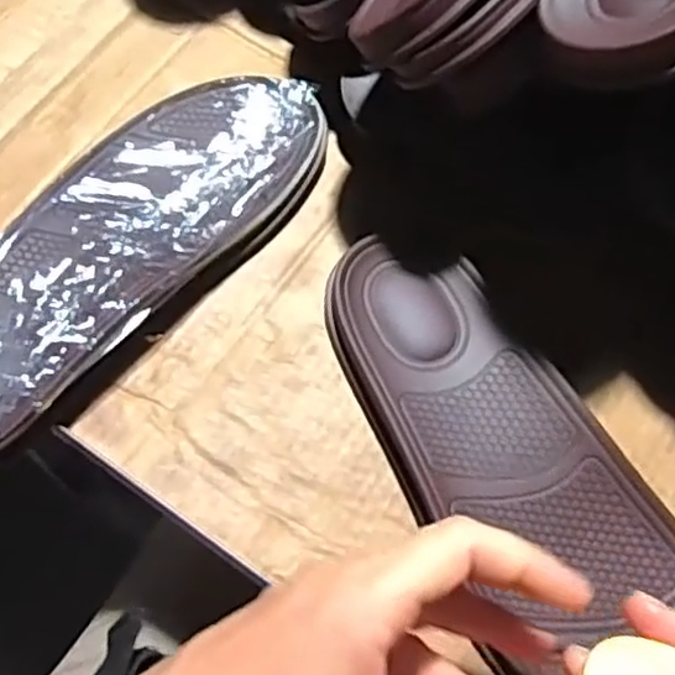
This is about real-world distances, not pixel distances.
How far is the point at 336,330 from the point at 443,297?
0.188 ft

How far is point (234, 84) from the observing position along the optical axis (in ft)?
1.471

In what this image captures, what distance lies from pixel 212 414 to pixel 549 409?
16.1 cm

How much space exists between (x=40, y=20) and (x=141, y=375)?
0.239 metres

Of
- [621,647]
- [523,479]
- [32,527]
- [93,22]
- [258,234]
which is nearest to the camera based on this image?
[621,647]

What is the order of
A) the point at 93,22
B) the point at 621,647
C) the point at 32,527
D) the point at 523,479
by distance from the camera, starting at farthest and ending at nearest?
the point at 32,527 → the point at 93,22 → the point at 523,479 → the point at 621,647

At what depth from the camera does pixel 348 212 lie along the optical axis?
0.439m

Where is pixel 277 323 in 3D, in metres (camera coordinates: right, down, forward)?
(-0.032, -0.007, 0.409)

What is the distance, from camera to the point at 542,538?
1.205ft

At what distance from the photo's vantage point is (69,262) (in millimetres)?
380

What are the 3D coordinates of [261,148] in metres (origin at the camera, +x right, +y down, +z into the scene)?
(-0.042, -0.102, 0.429)

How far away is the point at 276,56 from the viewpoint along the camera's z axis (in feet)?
1.583

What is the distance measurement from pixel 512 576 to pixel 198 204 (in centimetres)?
25.3

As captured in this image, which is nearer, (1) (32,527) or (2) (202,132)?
(2) (202,132)

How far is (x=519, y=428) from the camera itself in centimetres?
38.0

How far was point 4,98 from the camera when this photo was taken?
1.472 ft

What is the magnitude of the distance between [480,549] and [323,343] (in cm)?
17.3

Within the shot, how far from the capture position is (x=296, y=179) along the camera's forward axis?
428 millimetres

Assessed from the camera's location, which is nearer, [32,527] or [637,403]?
[637,403]

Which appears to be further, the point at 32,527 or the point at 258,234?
the point at 32,527

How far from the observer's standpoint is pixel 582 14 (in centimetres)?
30.1

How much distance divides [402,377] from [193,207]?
0.142 meters

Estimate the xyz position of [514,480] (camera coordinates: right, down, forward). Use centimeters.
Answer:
(8.1, 6.6, 37.2)
